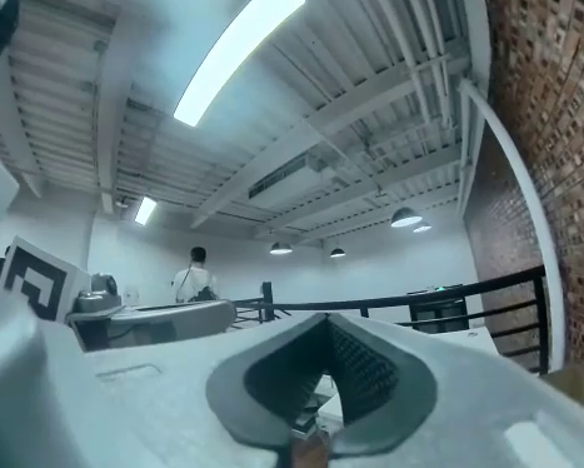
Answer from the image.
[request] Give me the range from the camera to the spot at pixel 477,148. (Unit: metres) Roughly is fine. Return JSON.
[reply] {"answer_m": 1.5}
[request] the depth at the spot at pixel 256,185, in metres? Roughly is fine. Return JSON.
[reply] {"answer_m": 3.2}
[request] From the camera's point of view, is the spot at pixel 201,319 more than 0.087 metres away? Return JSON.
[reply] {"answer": true}
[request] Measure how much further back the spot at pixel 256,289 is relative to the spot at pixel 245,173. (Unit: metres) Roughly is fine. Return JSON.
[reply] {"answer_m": 2.7}
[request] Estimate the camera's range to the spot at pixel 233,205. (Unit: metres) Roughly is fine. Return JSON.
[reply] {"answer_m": 4.3}
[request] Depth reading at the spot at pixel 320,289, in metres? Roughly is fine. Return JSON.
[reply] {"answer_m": 6.3}
